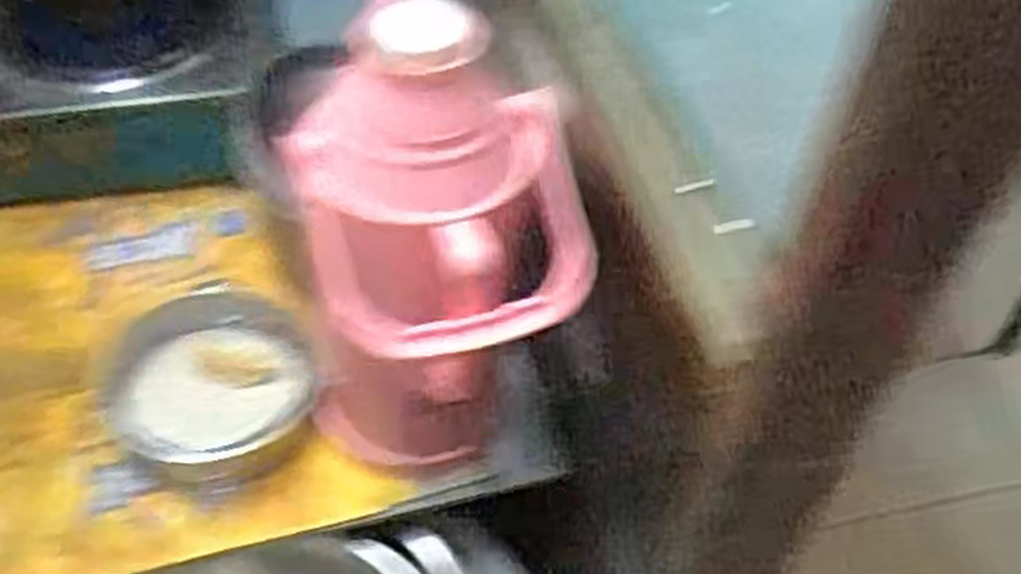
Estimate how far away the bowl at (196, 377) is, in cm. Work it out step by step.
Endpoints: (102, 385), (315, 385)
Real size ≈ 17.4 cm
Size in the image = 315 - 102 = 213 px
Focal length ≈ 1020 px
Distance from the camera = focal length × real size / size in the image = 1020 × 17.4 / 213 = 83.3 cm
